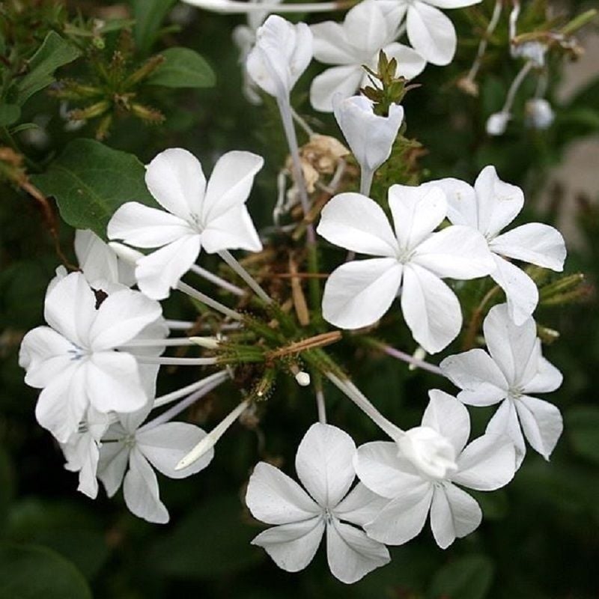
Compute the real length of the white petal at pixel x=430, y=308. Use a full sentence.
Measured along its longest side, the white petal at pixel x=430, y=308 is about 14 mm.
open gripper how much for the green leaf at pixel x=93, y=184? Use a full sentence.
The green leaf at pixel x=93, y=184 is approximately 19 mm in width.
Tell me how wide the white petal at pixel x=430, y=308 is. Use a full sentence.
The white petal at pixel x=430, y=308 measures 9 mm across.
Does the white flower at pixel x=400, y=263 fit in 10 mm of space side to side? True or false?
false
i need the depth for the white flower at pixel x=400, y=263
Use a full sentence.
The picture puts the white flower at pixel x=400, y=263 at a depth of 237 mm.
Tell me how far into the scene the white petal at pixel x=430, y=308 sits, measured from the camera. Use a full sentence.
Looking through the camera, the white petal at pixel x=430, y=308 is about 232 mm away.
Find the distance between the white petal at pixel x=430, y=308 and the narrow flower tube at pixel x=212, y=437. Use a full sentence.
The actual distance between the white petal at pixel x=430, y=308 and the narrow flower tube at pixel x=212, y=437 is close to 42 mm.
